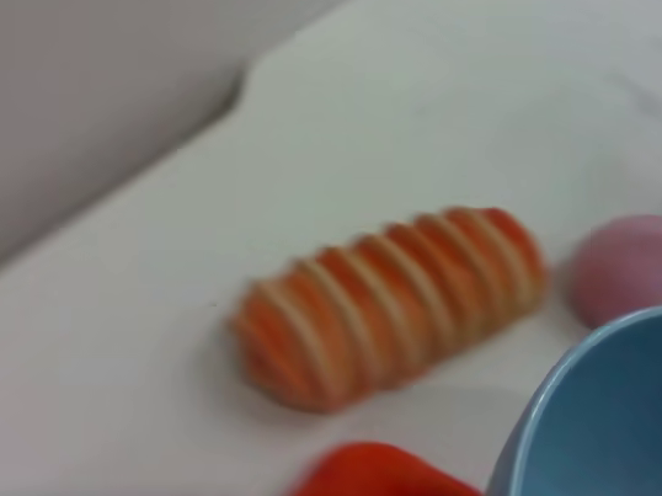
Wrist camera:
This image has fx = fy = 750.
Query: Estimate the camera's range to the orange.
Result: around 23.4cm
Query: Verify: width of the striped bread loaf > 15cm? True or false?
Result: false
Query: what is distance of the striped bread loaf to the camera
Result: around 30.0cm
